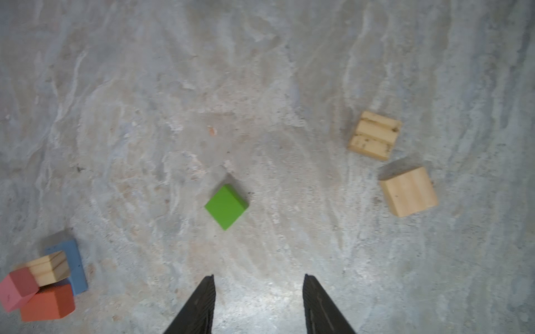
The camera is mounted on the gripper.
<question>which one closer to gripper, the orange-red block at (x=51, y=304) or the plain tan block at (x=409, y=191)?</question>
<answer>The plain tan block.</answer>
<question>to reach the blue block at (x=67, y=246) do the jaws go right?</question>
<answer>No.</answer>
<question>With 51mm more along my pointing direction, would I still be short of the blue block at (x=67, y=246)?</question>
<answer>Yes.</answer>
